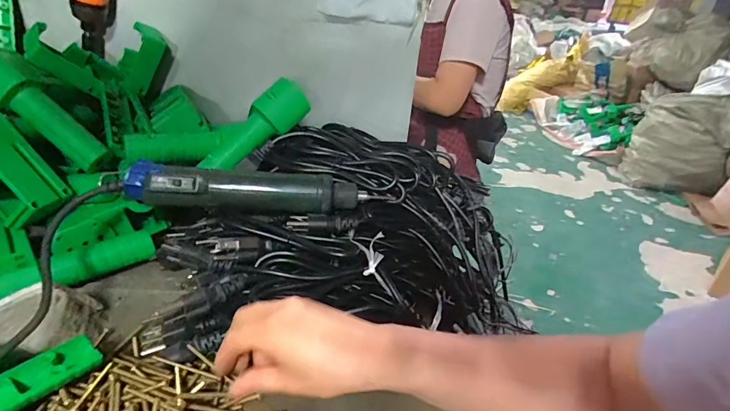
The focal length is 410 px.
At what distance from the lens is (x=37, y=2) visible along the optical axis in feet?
1.758

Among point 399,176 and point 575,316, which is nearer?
point 399,176

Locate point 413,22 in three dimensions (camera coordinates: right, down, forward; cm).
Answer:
(6.2, -23.4, 52.3)

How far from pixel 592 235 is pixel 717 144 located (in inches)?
32.46

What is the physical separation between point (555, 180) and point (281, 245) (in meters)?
2.311

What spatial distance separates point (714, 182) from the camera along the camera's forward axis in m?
2.052

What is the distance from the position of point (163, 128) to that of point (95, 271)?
0.177 m

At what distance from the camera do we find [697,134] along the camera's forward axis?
81.78 inches

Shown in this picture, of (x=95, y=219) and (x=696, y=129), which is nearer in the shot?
(x=95, y=219)

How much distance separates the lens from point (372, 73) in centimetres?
56.9

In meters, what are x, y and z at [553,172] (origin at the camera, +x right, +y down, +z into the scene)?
(1.139, -0.197, 2.463)

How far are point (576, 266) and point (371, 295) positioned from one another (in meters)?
1.600

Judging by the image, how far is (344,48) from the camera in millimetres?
553

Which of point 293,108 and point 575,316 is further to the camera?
point 575,316

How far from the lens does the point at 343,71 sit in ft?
1.862

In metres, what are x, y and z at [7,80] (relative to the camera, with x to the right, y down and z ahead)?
(-0.359, -0.126, 0.410)

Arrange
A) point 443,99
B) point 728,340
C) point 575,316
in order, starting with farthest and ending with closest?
point 575,316
point 443,99
point 728,340

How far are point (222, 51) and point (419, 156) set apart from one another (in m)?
0.326

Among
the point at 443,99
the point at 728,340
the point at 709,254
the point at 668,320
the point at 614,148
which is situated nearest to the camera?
the point at 728,340

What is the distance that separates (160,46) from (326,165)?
10.62 inches

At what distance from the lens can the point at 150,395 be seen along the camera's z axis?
29.5 cm

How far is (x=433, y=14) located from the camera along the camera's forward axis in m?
1.019

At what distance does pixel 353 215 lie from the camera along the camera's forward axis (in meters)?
0.434
